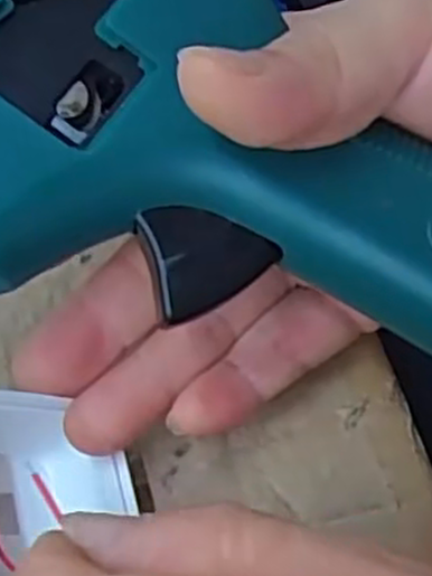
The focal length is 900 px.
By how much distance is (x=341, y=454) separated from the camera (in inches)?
8.38

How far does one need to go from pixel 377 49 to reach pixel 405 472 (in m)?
0.099

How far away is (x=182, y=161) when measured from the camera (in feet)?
0.587

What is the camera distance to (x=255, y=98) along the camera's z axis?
0.508 ft

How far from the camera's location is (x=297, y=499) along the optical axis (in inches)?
8.26

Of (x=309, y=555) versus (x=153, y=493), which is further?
(x=153, y=493)

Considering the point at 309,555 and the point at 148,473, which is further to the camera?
the point at 148,473

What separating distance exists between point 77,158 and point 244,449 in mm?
86

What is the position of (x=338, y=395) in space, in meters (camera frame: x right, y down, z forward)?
(0.030, 0.027, 0.220)

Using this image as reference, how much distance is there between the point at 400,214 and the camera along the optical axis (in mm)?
181

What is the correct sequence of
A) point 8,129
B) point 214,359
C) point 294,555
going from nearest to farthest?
point 294,555
point 8,129
point 214,359

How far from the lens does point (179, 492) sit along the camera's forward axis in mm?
214

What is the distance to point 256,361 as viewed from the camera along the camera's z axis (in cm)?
20.5

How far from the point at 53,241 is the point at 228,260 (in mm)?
34

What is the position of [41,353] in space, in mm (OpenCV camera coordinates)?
(-38, 14, 198)

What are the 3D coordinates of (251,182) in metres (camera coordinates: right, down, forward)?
(0.007, -0.021, 0.181)

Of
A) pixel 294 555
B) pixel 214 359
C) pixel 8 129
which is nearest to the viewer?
pixel 294 555

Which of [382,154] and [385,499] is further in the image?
[385,499]

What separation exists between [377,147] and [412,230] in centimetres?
1.9

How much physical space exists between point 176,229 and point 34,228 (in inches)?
1.08

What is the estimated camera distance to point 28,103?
173 mm

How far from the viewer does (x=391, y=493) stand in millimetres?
208
